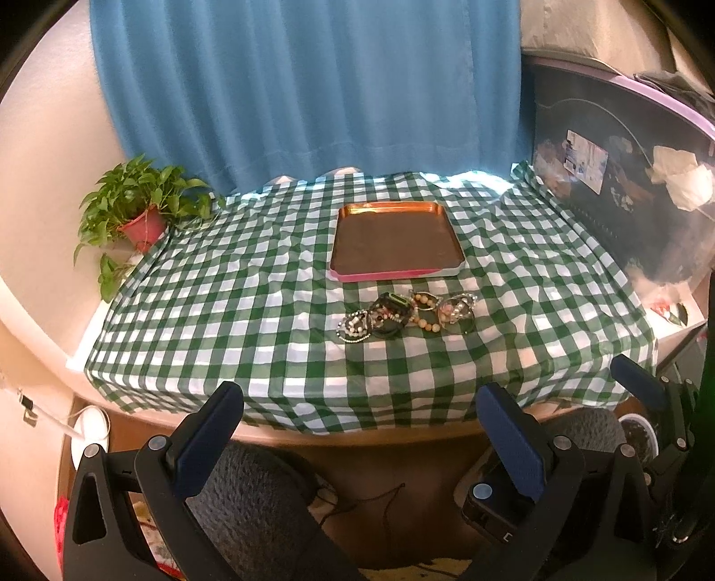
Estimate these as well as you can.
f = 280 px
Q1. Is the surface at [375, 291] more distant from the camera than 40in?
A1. No

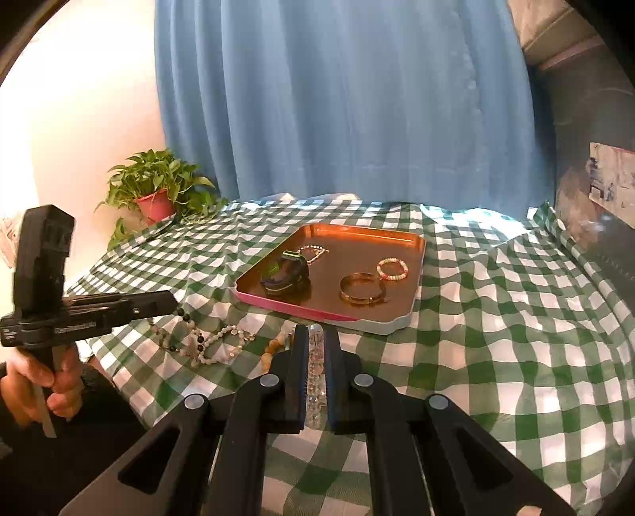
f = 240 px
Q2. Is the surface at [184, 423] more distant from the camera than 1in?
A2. Yes

